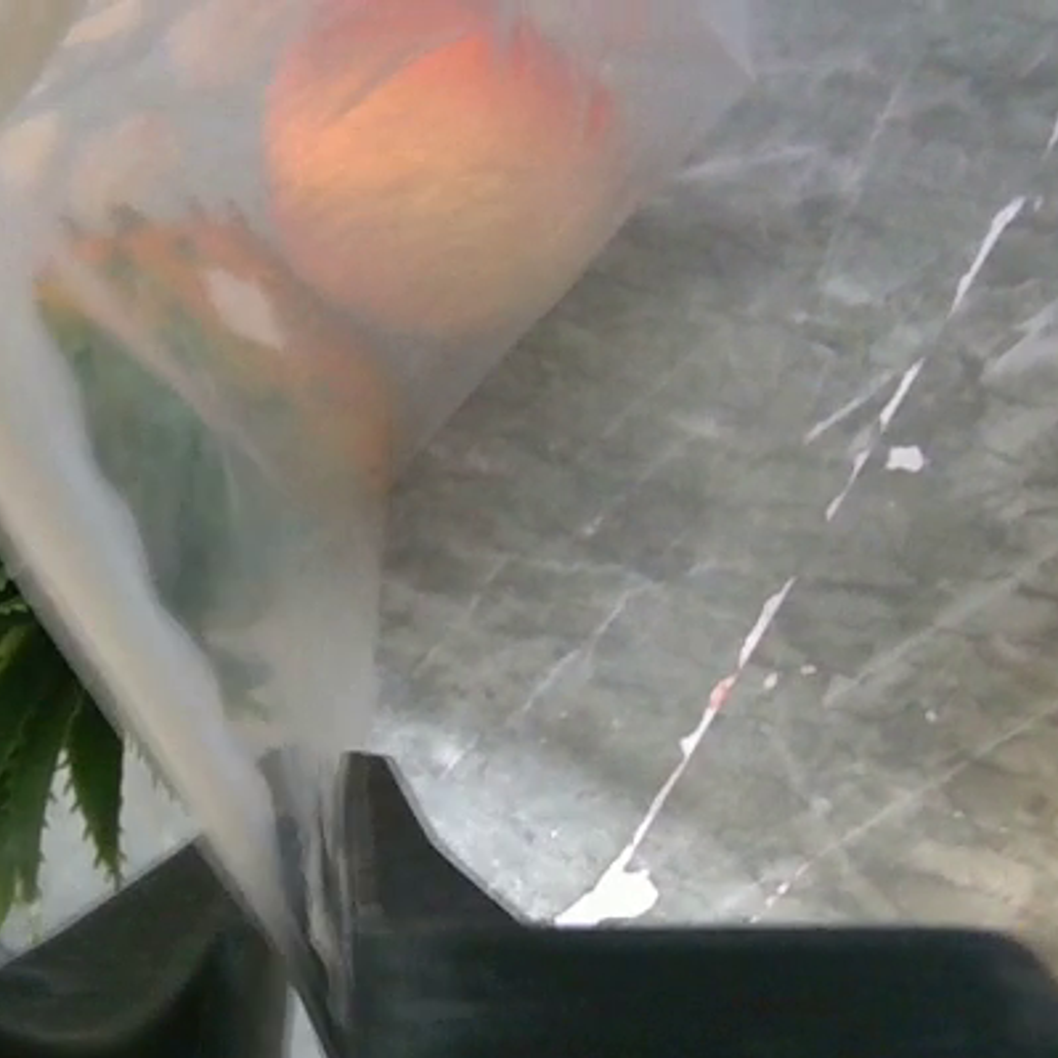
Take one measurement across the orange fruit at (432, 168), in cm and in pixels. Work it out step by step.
True size ≈ 8.8 cm
Endpoints: (266, 168), (616, 168)
Size in the image = 616 − 266 = 350 px
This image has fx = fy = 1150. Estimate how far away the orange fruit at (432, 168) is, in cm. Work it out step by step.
Depth = focal length × true size ÷ size in the image = 1150 × 8.8 ÷ 350 = 28.9 cm
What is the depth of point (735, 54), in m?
0.285
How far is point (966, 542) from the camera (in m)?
0.264
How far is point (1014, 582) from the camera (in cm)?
26.0
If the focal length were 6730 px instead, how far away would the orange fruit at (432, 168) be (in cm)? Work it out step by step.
Depth = focal length × true size ÷ size in the image = 6730 × 8.8 ÷ 350 = 169.2 cm
